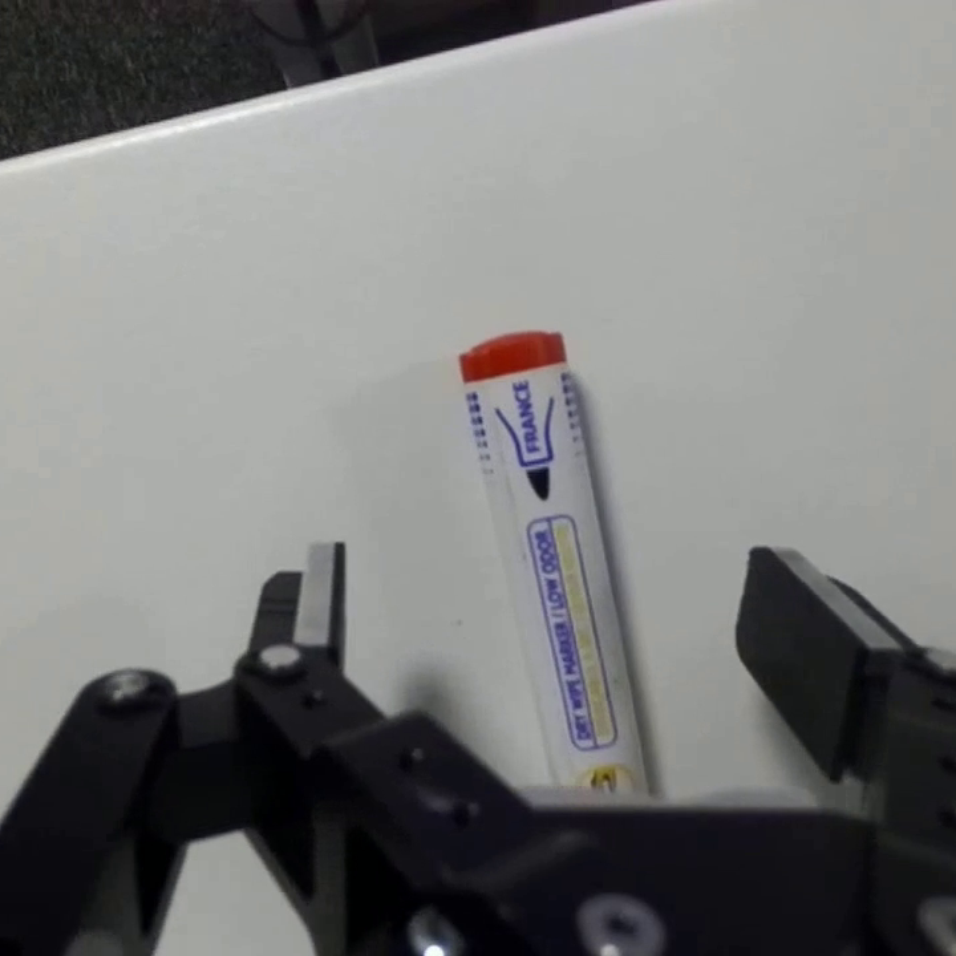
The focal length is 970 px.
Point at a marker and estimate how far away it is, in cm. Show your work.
Pixel: (522, 402)
Edges: (507, 576), (606, 558)
Apparent span = sqrt((606 - 507)**2 + (576 - 558)**2) = 101 px
True span ~ 1.9 cm
Distance = focal length * true span / apparent span = 970 * 1.9 / 101 = 18.2 cm
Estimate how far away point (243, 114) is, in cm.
19.2
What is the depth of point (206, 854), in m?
0.21
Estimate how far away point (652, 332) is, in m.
0.19
